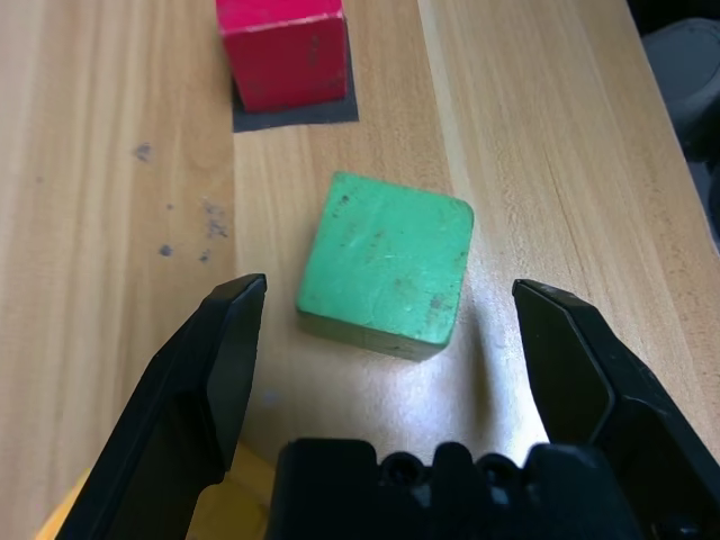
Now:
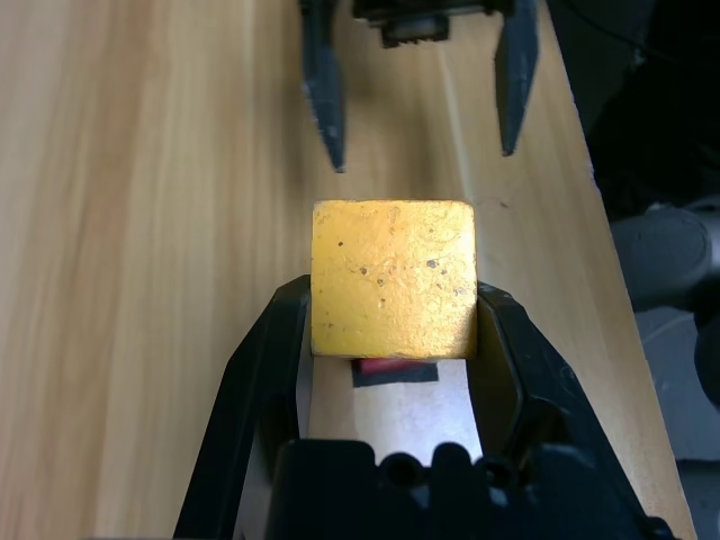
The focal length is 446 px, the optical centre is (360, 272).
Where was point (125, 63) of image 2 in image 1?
out of view
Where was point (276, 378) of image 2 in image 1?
on the gripper
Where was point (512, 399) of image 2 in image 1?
on the gripper
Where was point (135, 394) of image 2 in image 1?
out of view
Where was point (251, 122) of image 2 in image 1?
out of view
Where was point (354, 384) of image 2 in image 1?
[230, 129]
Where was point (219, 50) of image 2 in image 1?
out of view
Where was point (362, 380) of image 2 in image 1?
[242, 124]
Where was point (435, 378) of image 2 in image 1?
[349, 117]
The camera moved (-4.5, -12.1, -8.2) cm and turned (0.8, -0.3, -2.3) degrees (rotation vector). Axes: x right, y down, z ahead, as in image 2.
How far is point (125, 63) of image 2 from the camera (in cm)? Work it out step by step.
In image 1: out of view, so can't triangulate
Depth ≈ 33.5 cm
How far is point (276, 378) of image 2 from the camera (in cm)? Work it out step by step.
In image 1: it moves with the camera, so can't triangulate
Depth ≈ 8.1 cm
